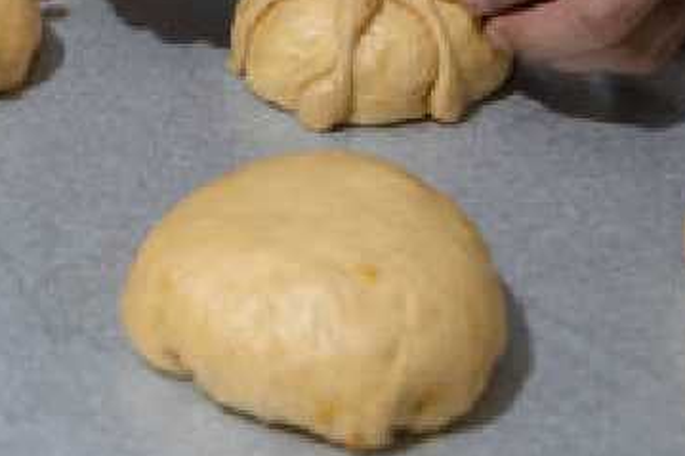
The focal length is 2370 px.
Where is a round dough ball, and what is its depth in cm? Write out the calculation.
Position in the image: (323, 298)
Edges: (134, 268), (506, 329)
Size in pixels = √((506 − 134)² + (329 − 268)²) = 377 px
Actual size ≈ 10.8 cm
Distance from the camera = focal length × actual size ÷ size in pixels = 2370 × 10.8 ÷ 377 = 67.9 cm
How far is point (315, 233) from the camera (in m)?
0.691
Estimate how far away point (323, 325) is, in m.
0.671
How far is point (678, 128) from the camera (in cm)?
82.0
